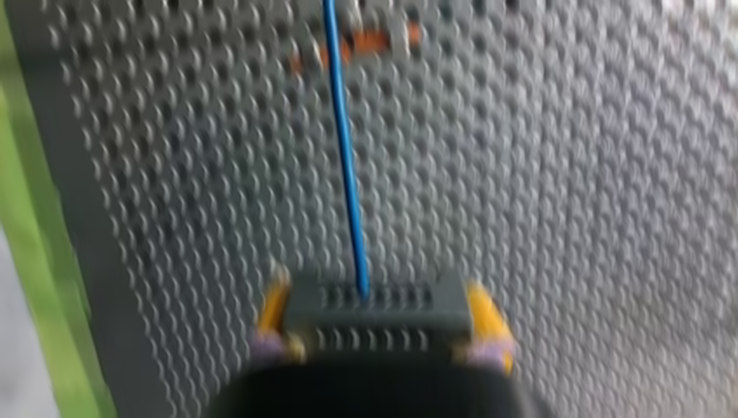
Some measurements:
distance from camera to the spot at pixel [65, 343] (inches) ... 15
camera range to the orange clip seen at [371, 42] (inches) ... 7
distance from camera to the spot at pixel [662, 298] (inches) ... 16
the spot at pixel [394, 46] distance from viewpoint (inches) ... 7
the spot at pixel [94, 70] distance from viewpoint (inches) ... 12
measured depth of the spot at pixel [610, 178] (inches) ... 14
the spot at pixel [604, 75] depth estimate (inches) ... 13
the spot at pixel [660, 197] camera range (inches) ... 15
